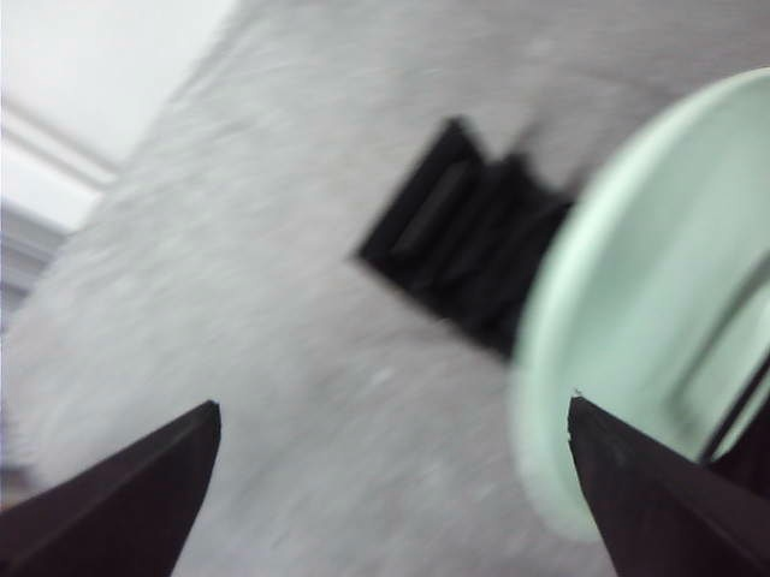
The lateral shift required before the jaws line up with the rack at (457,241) is 0.042 m right.
The lateral shift required before the jaws line up with the green plate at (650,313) is 0.107 m right.
Along the camera's viewing axis, the rack is 0.362 m out.
